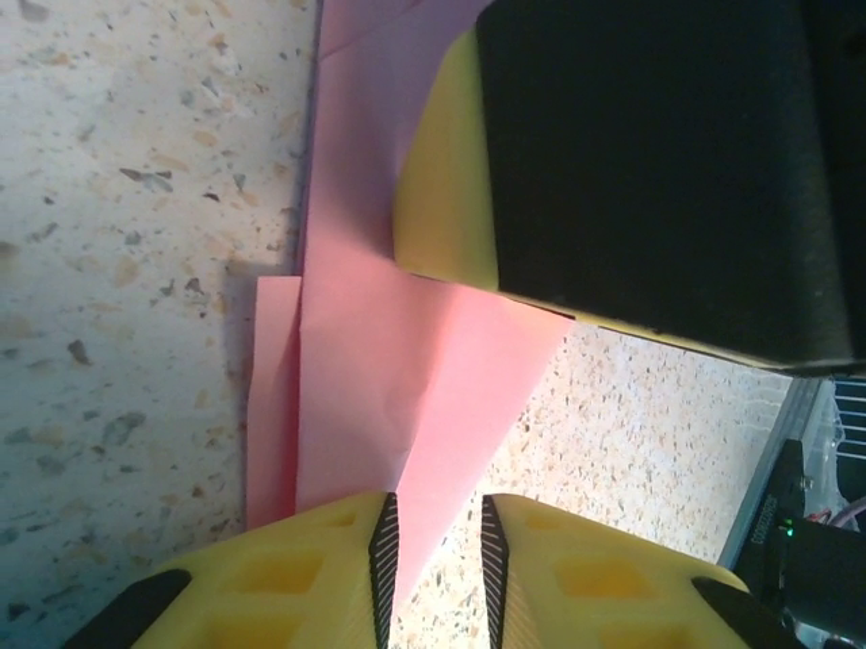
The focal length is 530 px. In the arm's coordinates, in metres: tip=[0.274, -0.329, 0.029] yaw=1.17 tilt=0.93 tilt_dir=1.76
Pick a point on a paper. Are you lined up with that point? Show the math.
Paper: at (422, 368)
Where the gripper would land if it went straight down: (369, 492)
Error right in the picture: about 0.015 m
Error up in the picture: about 0.025 m
Picture right, in the arm's axes = (cos(yaw), sin(yaw)) = (cos(1.17), sin(1.17)) = (0.390, 0.921)
Picture up, in the arm's axes = (-sin(yaw), cos(yaw)) = (-0.921, 0.390)
Move = error right * picture right + error up * picture up = 0.015 * (0.390, 0.921) + 0.025 * (-0.921, 0.390) = (-0.017, 0.024) m
Target = tip + move = (0.274, -0.329) + (-0.017, 0.024) = (0.257, -0.305) m
Length of the move = sqrt((-0.017)^2 + 0.024^2) = 0.029 m
Lined up (within 0.02 m)? 0.029 >= 0.02, so no
